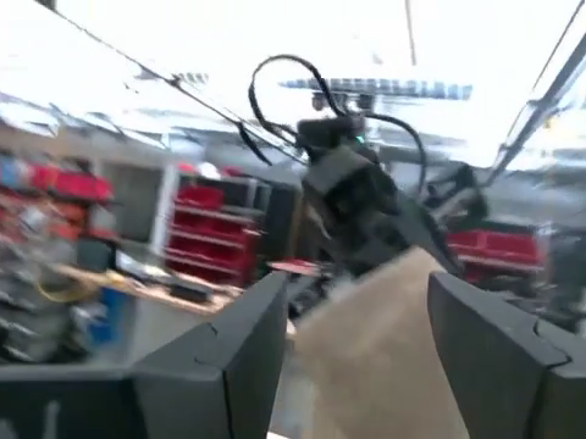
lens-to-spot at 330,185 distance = 0.28 metres
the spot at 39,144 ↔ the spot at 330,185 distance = 5.29 metres
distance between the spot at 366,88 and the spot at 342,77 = 0.24 metres
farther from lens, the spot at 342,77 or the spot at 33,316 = the spot at 342,77
